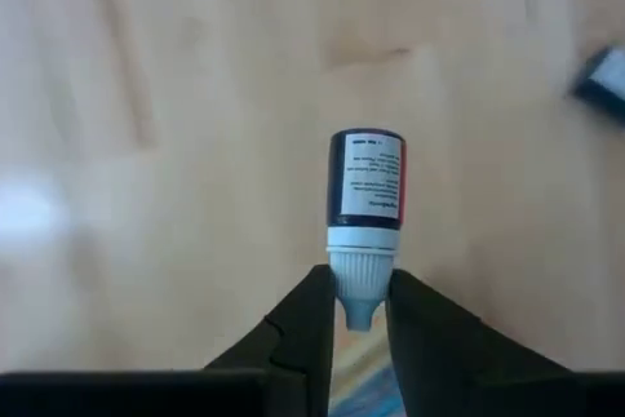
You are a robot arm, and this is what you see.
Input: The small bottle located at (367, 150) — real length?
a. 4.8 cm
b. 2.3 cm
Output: a. 4.8 cm
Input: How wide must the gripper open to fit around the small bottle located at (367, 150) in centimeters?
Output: 1.6 cm.
